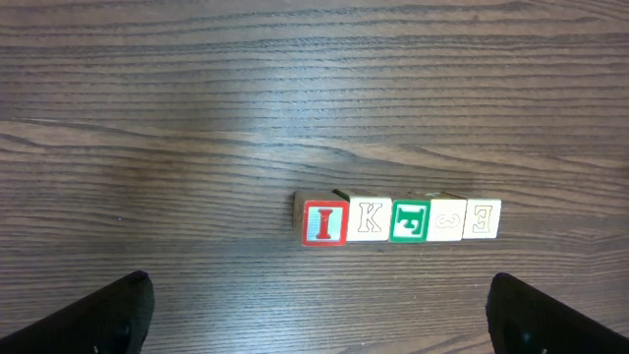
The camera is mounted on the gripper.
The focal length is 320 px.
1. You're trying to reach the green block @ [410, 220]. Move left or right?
Right
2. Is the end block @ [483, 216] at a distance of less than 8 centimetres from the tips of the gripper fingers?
No
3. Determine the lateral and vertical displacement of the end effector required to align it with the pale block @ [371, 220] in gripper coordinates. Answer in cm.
Right by 3.7 centimetres / down by 4.6 centimetres
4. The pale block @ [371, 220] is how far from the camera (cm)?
21.1 centimetres
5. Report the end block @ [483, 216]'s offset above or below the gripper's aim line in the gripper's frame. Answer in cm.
Down by 5.6 centimetres
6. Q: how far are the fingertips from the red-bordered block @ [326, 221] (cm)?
10.8 centimetres
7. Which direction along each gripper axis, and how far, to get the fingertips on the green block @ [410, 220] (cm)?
Right by 6.5 centimetres / down by 5.0 centimetres / forward by 11.2 centimetres
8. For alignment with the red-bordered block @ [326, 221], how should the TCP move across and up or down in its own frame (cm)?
Right by 0.8 centimetres / down by 4.2 centimetres
